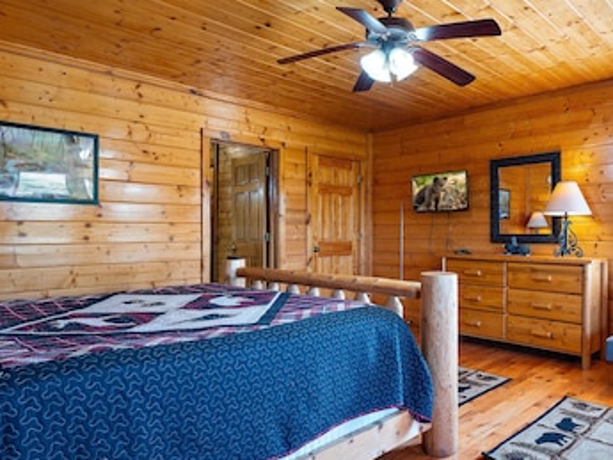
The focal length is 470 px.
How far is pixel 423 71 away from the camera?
3725mm

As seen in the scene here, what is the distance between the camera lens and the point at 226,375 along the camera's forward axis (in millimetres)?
1587

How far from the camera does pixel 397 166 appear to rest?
220 inches

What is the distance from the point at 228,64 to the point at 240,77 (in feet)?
0.95

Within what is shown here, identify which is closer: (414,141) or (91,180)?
(91,180)

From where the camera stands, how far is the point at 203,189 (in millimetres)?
4481

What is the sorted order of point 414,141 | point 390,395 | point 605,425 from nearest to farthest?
point 390,395, point 605,425, point 414,141

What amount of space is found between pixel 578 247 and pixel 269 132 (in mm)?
3231

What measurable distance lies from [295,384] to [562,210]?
10.2 feet

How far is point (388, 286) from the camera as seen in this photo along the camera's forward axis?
2.39 m

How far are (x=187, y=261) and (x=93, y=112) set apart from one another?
4.70ft

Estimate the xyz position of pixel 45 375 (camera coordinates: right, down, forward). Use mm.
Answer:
(-670, 383, 1319)

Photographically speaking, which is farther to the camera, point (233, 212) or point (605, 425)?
point (233, 212)

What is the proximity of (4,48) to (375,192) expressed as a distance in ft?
12.7

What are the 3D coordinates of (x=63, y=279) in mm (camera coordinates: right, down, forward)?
(-1790, 375, 3774)

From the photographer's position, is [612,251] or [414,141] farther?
[414,141]

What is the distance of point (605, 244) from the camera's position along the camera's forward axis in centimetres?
382

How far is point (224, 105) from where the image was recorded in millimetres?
4593

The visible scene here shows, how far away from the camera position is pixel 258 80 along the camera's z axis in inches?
163

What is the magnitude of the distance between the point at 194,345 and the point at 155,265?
276 centimetres

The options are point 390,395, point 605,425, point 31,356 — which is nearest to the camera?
point 31,356

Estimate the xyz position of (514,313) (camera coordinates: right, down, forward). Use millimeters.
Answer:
(1921, 763, 4036)

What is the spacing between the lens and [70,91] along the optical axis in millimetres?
3787
